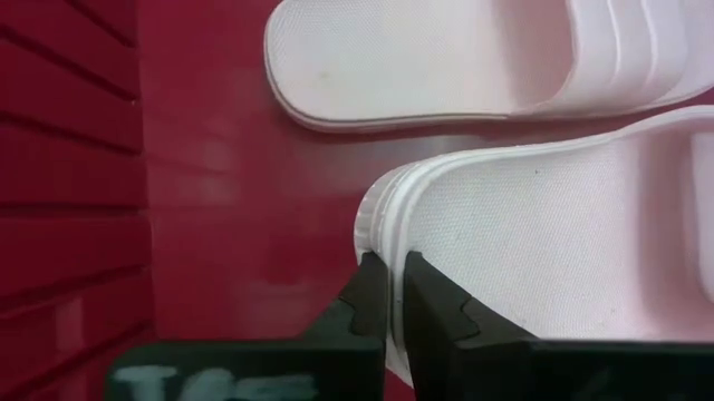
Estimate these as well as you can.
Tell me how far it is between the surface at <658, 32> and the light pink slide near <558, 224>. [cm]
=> approx. 9.8 centimeters
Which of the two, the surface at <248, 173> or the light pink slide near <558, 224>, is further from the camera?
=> the surface at <248, 173>
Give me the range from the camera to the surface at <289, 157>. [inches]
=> approx. 8.4 inches
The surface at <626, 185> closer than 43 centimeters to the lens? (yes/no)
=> yes
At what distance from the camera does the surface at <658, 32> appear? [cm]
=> approx. 16.2 centimeters
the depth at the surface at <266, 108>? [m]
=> approx. 0.213 meters
